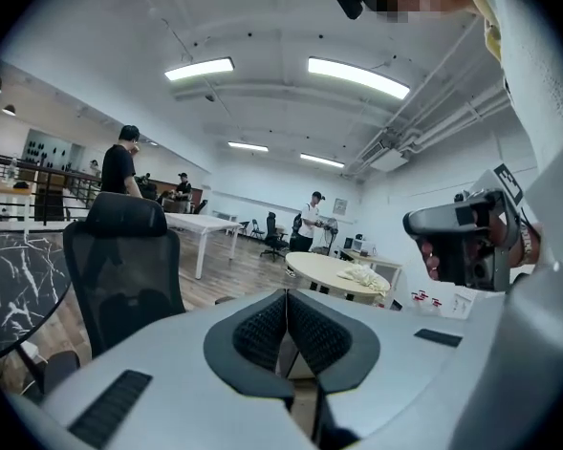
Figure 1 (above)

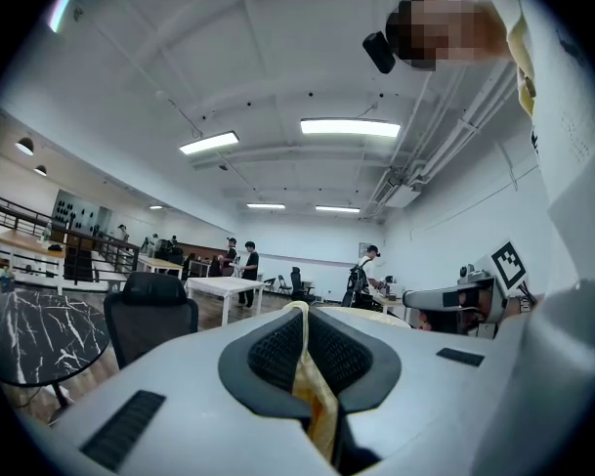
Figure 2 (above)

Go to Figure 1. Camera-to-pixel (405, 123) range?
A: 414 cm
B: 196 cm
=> B: 196 cm
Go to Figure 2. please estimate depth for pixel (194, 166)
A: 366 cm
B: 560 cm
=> A: 366 cm
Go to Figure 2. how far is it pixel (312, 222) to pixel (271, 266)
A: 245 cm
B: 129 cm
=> A: 245 cm
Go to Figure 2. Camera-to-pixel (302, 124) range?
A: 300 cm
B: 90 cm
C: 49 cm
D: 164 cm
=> D: 164 cm
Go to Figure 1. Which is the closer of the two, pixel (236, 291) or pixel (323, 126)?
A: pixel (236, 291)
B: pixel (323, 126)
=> A: pixel (236, 291)
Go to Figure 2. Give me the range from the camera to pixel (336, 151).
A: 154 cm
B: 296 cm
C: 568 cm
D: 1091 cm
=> B: 296 cm
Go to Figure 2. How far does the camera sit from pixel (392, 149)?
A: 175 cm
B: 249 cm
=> B: 249 cm
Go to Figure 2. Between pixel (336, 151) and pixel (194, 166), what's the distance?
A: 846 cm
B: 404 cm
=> B: 404 cm
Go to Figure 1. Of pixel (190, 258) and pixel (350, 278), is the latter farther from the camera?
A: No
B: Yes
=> A: No
